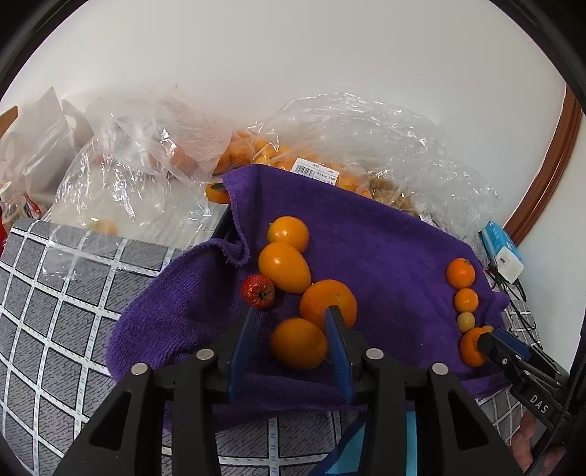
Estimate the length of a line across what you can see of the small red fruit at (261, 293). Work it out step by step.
Physical span ≈ 2.3 cm
Edge pixels: (243, 282), (274, 301)
Span in the image = sqrt((274 - 243)^2 + (301 - 282)^2) = 36 px
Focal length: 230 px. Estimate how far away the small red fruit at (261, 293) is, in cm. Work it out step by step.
Distance from the camera = focal length * physical span / span in the image = 230 * 2.3 / 36 = 14.7 cm
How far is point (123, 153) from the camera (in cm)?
16.0
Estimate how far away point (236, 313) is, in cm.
14.0
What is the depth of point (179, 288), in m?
0.107
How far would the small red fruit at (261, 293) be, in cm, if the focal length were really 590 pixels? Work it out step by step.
Distance from the camera = focal length * physical span / span in the image = 590 * 2.3 / 36 = 37.7 cm
